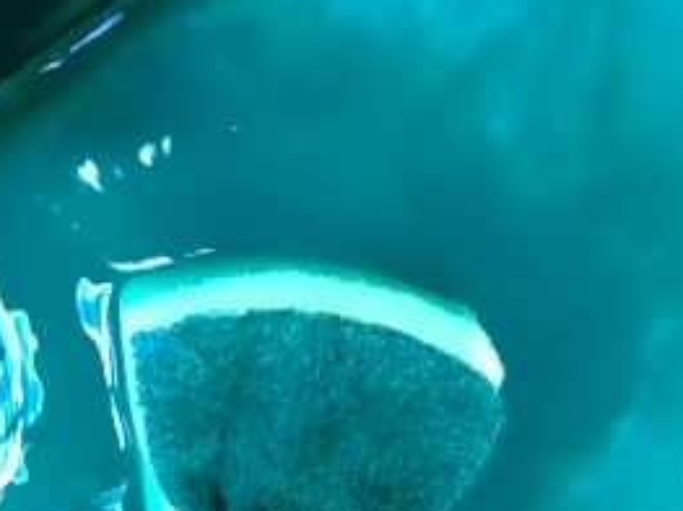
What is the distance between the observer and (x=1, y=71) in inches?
4.50

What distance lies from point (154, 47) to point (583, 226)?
2.98 inches

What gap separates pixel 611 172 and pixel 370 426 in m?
0.065

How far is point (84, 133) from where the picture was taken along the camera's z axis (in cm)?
12.2

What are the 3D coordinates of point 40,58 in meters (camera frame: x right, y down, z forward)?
(-0.042, -0.027, 0.119)

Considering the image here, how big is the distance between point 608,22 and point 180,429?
0.096m

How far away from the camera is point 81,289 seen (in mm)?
124

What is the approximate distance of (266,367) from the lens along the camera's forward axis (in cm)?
10.7

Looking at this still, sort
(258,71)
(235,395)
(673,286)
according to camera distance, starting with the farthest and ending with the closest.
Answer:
(673,286) > (258,71) > (235,395)

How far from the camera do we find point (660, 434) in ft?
0.503

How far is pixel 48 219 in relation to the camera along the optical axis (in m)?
0.122

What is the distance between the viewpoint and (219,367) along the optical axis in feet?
0.347

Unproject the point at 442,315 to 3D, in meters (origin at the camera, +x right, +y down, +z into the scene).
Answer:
(0.014, 0.009, 0.119)

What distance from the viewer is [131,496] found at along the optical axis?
0.130 m

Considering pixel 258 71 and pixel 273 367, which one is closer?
pixel 273 367

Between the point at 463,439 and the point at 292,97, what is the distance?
57 millimetres

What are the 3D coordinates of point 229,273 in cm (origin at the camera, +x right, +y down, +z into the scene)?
(-1.4, 0.2, 11.0)

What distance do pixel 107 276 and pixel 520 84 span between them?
72 millimetres

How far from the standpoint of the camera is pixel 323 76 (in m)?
0.130

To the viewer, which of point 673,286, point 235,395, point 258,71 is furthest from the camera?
point 673,286

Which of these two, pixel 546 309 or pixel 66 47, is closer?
pixel 66 47

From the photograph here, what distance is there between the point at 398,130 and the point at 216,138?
0.029 m
